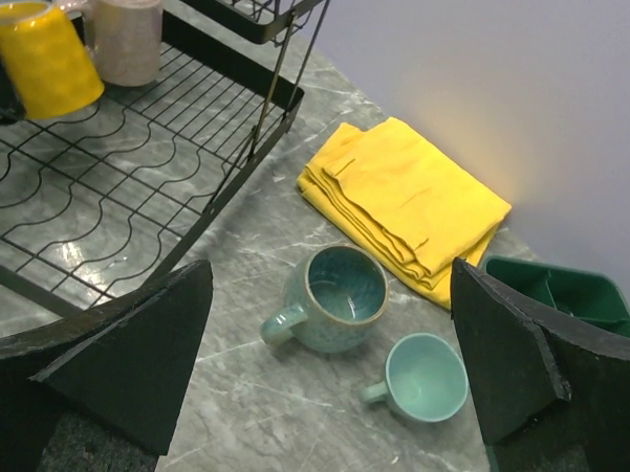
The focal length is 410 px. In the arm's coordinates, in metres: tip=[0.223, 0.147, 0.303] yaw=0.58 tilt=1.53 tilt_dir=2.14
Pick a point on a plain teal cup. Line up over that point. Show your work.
Plain teal cup: at (425, 385)
Spot straight below the gripper: (228, 427)
Gap right in the image ≈ 0.205 m
Gap up in the image ≈ 0.056 m
Image right, in the arm's axes = (cos(yaw), sin(yaw)) = (cos(0.58), sin(0.58)) = (0.836, 0.548)
Image up, in the arm's axes = (-sin(yaw), cos(yaw)) = (-0.548, 0.836)
Move = gap right · image right + gap up · image up = 0.205 · (0.836, 0.548) + 0.056 · (-0.548, 0.836) = (0.141, 0.159) m
Goal = tip + move = (0.223, 0.147) + (0.141, 0.159) = (0.364, 0.306) m
Length of the move = √(0.141² + 0.159²) = 0.213 m
Lined up before the move (within 0.02 m)? 0.213 ≥ 0.02, so no
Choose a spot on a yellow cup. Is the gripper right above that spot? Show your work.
Yellow cup: at (45, 59)
Spot straight below the gripper: (228, 427)
Gap right in the image ≈ -0.231 m
Gap up in the image ≈ 0.267 m
Image right, in the arm's axes = (cos(yaw), sin(yaw)) = (cos(0.58), sin(0.58)) = (0.836, 0.548)
Image up, in the arm's axes = (-sin(yaw), cos(yaw)) = (-0.548, 0.836)
Move = gap right · image right + gap up · image up = -0.231 · (0.836, 0.548) + 0.267 · (-0.548, 0.836) = (-0.339, 0.097) m
Goal = tip + move = (0.223, 0.147) + (-0.339, 0.097) = (-0.116, 0.244) m
Length of the move = √((-0.339)² + 0.097²) = 0.353 m
Lined up (within 0.02 m)? 0.353 ≥ 0.02, so no
